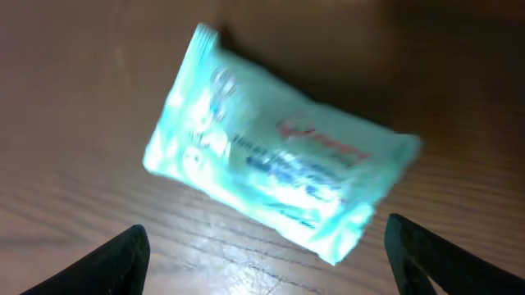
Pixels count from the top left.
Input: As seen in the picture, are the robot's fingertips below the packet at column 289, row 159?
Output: Yes.
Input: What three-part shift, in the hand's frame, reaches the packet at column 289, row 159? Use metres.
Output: 0.014 meters to the right, 0.011 meters up and 0.045 meters forward.
